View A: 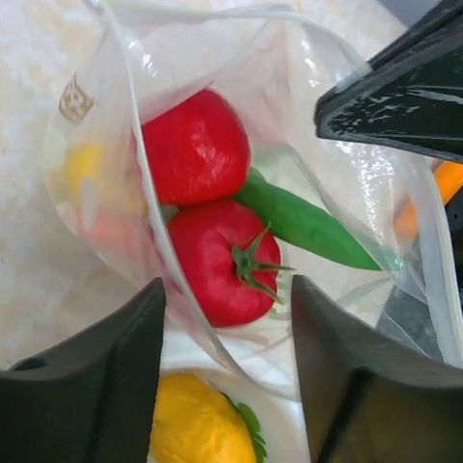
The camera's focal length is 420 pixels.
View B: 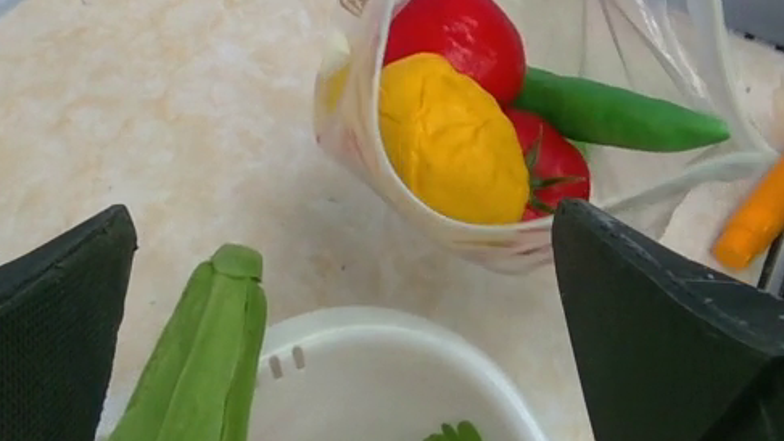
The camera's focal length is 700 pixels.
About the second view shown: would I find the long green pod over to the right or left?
right
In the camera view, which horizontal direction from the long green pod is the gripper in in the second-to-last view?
left
